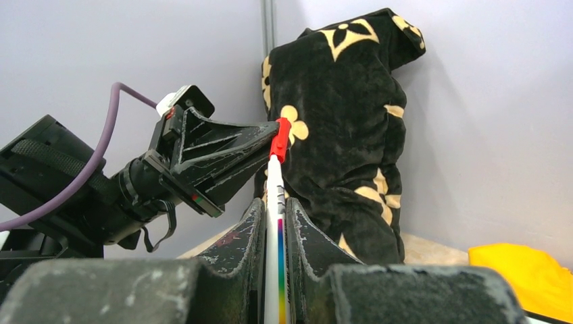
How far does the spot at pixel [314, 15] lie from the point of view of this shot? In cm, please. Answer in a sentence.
The range from the camera to the spot at pixel [314, 15] is 79.8 cm.
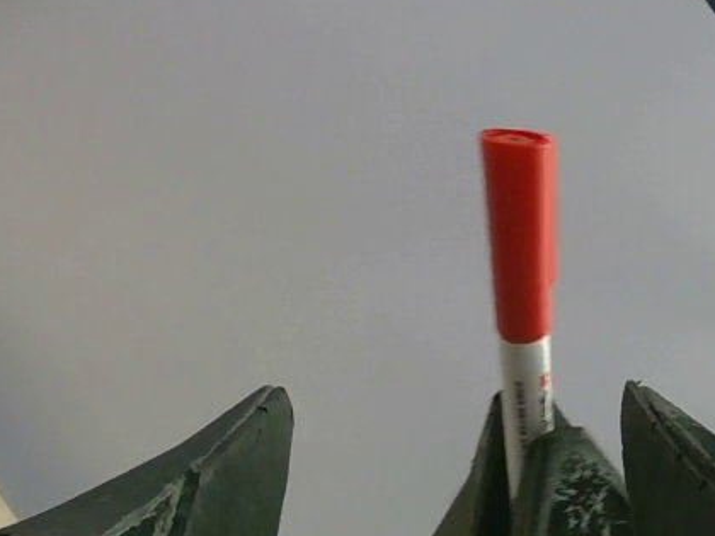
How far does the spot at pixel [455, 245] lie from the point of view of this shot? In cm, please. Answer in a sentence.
The range from the camera to the spot at pixel [455, 245] is 82.7 cm.
